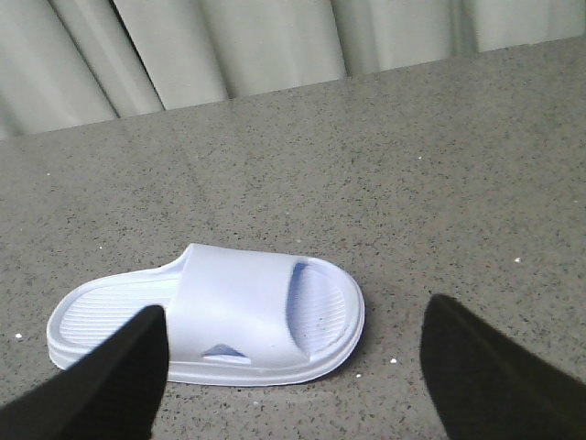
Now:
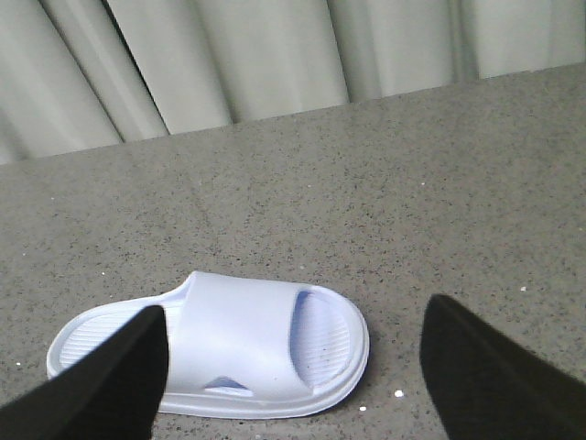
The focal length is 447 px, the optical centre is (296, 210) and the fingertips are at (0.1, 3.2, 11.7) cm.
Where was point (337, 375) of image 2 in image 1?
[333, 342]
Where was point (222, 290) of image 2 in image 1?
[220, 261]
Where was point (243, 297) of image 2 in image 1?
[240, 268]
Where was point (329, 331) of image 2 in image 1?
[325, 301]
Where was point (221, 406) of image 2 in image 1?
[219, 374]
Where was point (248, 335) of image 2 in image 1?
[246, 305]
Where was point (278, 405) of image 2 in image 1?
[276, 372]
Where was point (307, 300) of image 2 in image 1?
[303, 271]
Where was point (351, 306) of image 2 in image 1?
[347, 277]
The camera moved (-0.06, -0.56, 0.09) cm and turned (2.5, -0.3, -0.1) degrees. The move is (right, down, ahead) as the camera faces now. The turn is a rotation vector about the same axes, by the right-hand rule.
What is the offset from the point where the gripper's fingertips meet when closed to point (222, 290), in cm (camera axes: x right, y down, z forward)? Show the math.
Same point in image 1: (220, 261)
Lens distortion: small
Corrected for the turn = (220, 261) rotated by (-2.5, 0.3, 0.1) degrees = (222, 281)
Shift in y = 281 − 290 = -9 px, too small to triangulate
Depth by eye ≈ 31.7 cm
Right of the camera = (x − centre x) × depth ÷ focal length = (222 − 296) × 31.7 ÷ 447 = -5.2 cm
Down from the camera = (y − centre y) × depth ÷ focal length = (290 − 210) × 31.7 ÷ 447 = 5.7 cm
Offset = (right, down, depth) − fingertips = (-5.2, 5.7, 31.7) − (0.1, 3.2, 11.7) = (-5.3, 2.5, 20.0) cm
Between the fingers? no
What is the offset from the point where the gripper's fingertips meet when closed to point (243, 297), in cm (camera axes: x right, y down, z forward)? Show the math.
Same point in image 1: (240, 268)
Lens distortion: small
Corrected for the turn = (240, 268) rotated by (-2.5, 0.3, 0.1) degrees = (242, 288)
Shift in y = 288 − 297 = -9 px, too small to triangulate
Depth by eye ≈ 31.2 cm
Right of the camera = (x − centre x) × depth ÷ focal length = (243 − 296) × 31.2 ÷ 447 = -3.7 cm
Down from the camera = (y − centre y) × depth ÷ focal length = (297 − 210) × 31.2 ÷ 447 = 6.1 cm
Offset = (right, down, depth) − fingertips = (-3.7, 6.1, 31.2) − (0.1, 3.2, 11.7) = (-3.8, 2.9, 19.5) cm
Between the fingers? no
